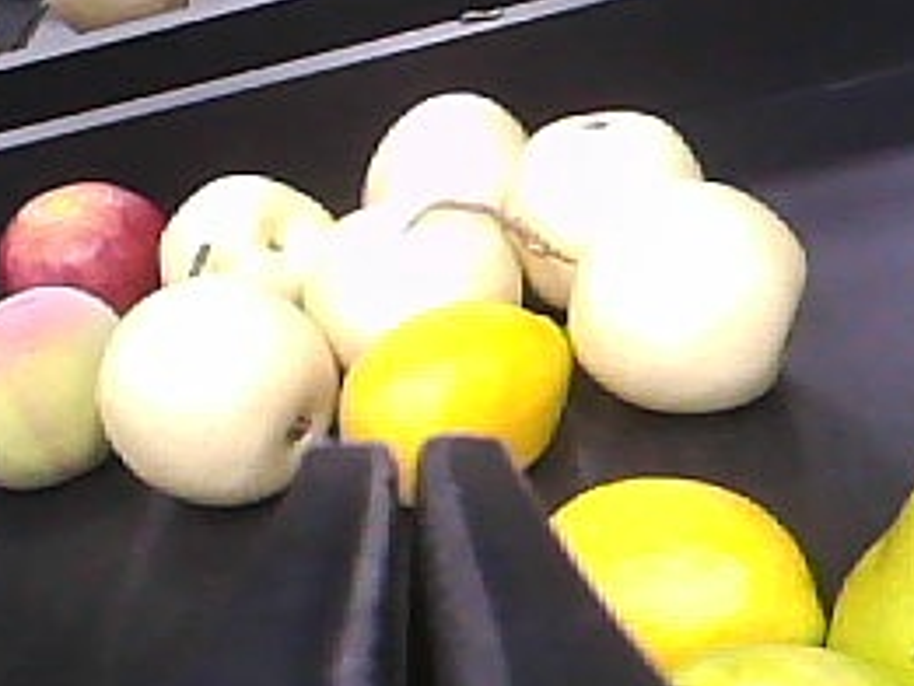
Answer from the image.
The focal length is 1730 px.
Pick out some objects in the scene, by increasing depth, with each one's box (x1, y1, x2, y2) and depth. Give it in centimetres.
yellow lemon: [550, 476, 826, 672], 45.5 cm
yellow lemon: [340, 301, 571, 500], 58.1 cm

